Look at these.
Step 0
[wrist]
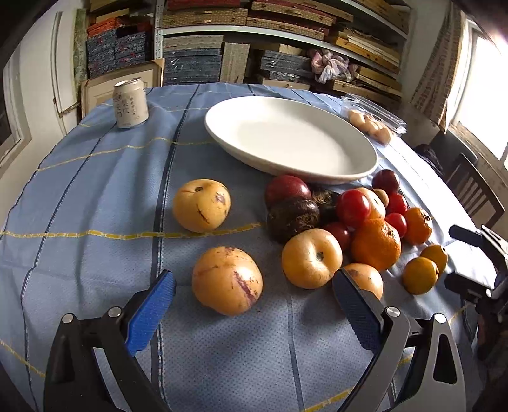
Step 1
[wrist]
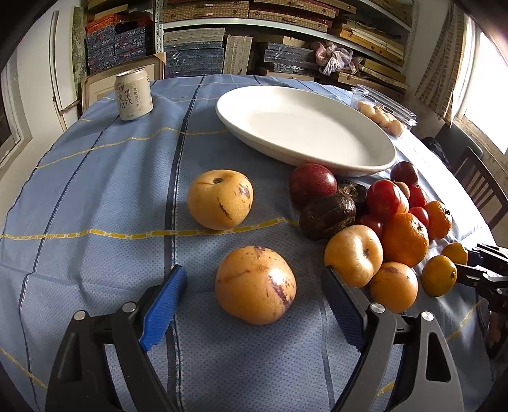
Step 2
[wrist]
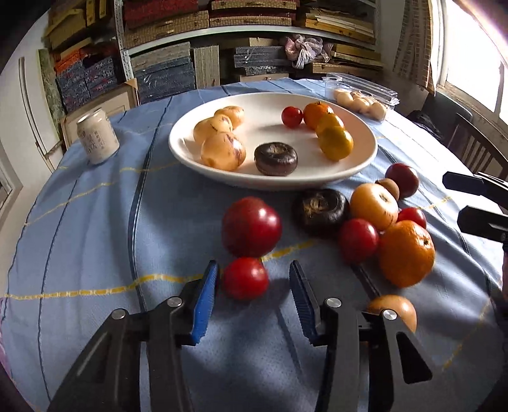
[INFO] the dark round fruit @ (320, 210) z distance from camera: 141 millimetres
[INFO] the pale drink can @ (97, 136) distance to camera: 216 millimetres
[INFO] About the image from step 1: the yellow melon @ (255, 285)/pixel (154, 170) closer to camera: The yellow melon @ (255, 285)
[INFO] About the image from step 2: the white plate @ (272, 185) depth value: 143 millimetres
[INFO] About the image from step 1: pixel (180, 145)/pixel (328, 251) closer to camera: Pixel (328, 251)
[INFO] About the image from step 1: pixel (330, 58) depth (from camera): 919 millimetres
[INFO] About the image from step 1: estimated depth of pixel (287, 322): 105 millimetres
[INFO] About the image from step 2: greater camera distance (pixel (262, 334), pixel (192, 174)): Pixel (192, 174)
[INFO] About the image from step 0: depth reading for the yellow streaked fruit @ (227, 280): 102 millimetres
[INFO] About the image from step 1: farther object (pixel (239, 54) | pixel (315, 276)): Pixel (239, 54)
